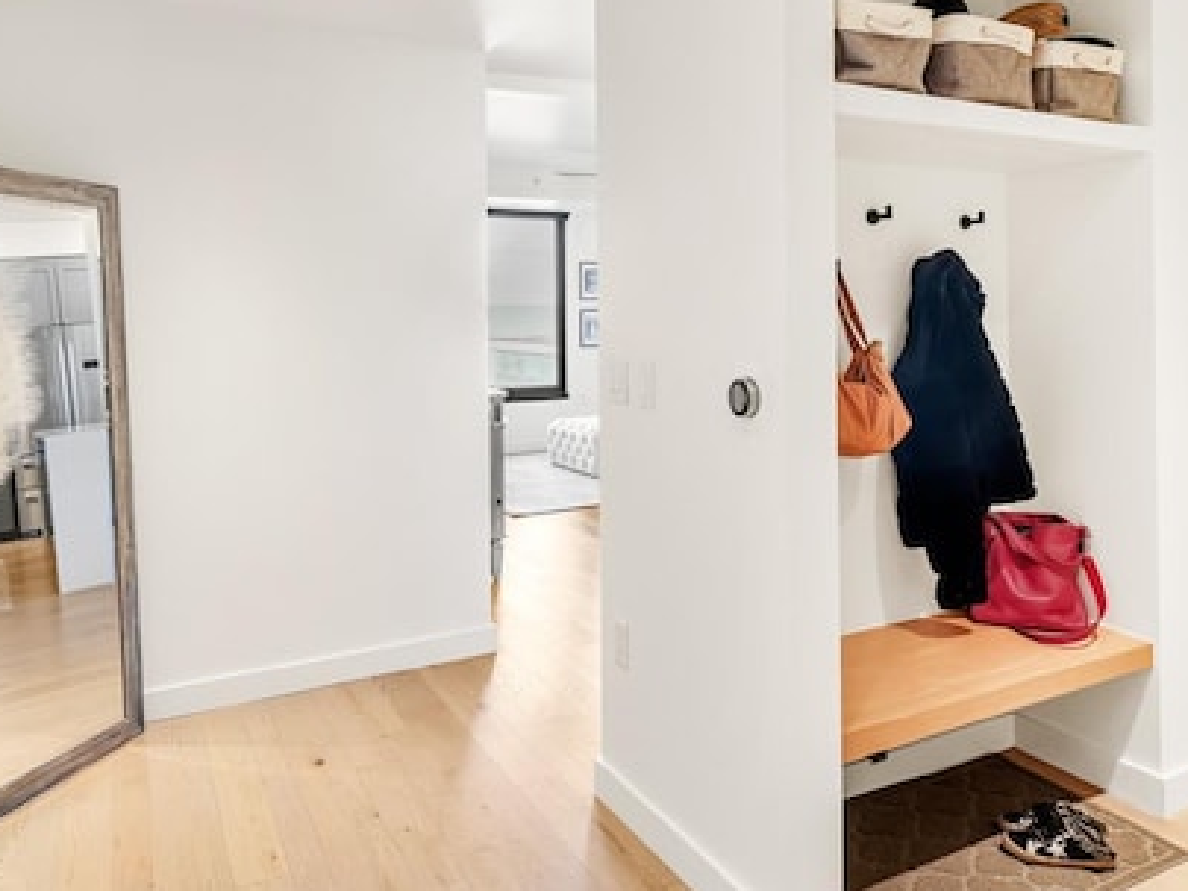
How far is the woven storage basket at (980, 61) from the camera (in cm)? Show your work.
Endpoints: (927, 65), (1033, 64)
Real size: about 24.8 cm
Size in the image = sqrt((1033 - 927)^2 + (65 - 64)^2) = 106 px
Focal length: about 930 px
Depth = focal length * real size / size in the image = 930 * 24.8 / 106 = 217.6 cm
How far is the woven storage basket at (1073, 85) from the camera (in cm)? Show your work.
Endpoints: (1033, 76), (1123, 76)
Real size: about 22.7 cm
Size in the image = 1123 - 1033 = 90 px
Depth = focal length * real size / size in the image = 930 * 22.7 / 90 = 234.6 cm
